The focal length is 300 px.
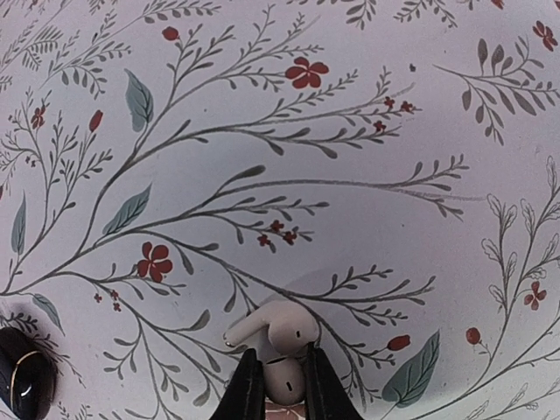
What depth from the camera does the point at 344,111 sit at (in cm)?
9.9

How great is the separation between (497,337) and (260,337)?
0.304ft

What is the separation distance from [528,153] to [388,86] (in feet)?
0.212

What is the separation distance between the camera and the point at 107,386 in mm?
104

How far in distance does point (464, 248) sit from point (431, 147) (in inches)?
1.49

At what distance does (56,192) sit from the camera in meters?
0.111

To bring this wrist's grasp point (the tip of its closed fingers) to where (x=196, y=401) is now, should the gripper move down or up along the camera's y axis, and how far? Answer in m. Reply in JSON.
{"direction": "down", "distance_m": 0.025}

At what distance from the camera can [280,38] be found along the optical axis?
103mm

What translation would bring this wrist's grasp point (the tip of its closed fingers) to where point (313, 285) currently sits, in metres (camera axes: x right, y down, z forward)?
(0.010, -0.026, 0.004)

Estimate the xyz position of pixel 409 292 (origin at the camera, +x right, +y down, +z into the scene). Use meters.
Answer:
(0.044, 0.029, 0.093)

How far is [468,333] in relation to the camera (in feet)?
0.294

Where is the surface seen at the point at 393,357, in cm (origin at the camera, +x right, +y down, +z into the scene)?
(4.0, 5.3, 9.3)

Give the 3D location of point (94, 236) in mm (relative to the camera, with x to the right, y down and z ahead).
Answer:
(-77, 12, 108)

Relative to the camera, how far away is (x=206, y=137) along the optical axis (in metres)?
0.104

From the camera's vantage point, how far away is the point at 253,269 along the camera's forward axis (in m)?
0.100

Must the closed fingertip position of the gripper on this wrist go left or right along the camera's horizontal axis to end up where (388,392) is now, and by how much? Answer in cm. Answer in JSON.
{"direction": "right", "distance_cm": 3.9}

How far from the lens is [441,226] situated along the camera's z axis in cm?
9.3

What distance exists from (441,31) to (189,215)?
0.409 feet

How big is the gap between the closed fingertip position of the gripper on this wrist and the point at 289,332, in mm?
10

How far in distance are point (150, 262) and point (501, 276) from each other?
0.133 meters

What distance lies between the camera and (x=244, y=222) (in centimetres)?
10.1

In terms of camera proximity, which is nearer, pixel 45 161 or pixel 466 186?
pixel 466 186
